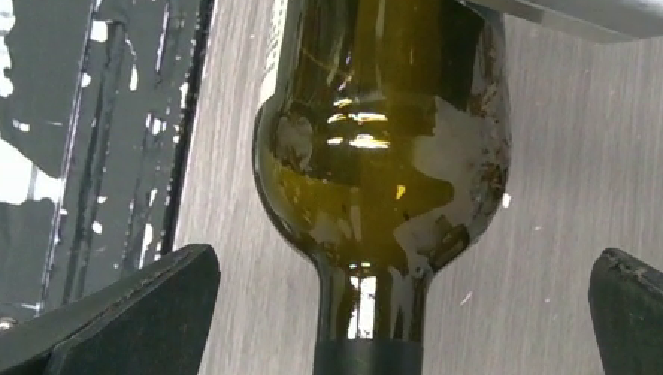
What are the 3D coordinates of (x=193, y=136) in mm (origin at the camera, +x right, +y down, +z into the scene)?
(-79, -30, 392)

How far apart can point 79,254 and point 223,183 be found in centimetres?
9.0

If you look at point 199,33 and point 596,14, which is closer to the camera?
point 596,14

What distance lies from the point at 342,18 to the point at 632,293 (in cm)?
10.1

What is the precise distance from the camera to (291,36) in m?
0.182

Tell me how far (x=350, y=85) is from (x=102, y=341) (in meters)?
0.090

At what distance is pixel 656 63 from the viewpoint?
39.2 cm

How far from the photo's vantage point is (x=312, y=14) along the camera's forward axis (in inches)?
7.03

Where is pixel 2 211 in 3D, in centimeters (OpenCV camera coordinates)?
(-18.4, 1.3, 38.7)

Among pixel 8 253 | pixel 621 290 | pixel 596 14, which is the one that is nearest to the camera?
pixel 596 14

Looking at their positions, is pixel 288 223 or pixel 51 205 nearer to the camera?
pixel 288 223

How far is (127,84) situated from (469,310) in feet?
0.796

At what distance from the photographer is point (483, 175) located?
16.7 cm

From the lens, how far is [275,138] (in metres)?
0.177

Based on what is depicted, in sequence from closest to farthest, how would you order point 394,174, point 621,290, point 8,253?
point 621,290, point 394,174, point 8,253

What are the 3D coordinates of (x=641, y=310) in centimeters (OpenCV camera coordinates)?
(5.6, 2.2, 11.1)

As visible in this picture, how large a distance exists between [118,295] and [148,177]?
0.283m

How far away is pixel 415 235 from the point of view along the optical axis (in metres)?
0.159

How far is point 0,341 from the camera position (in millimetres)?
95

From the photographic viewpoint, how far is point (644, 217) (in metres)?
0.388

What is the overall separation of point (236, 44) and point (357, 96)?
24.6cm

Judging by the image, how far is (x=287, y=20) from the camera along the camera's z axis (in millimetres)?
186

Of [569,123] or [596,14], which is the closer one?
[596,14]
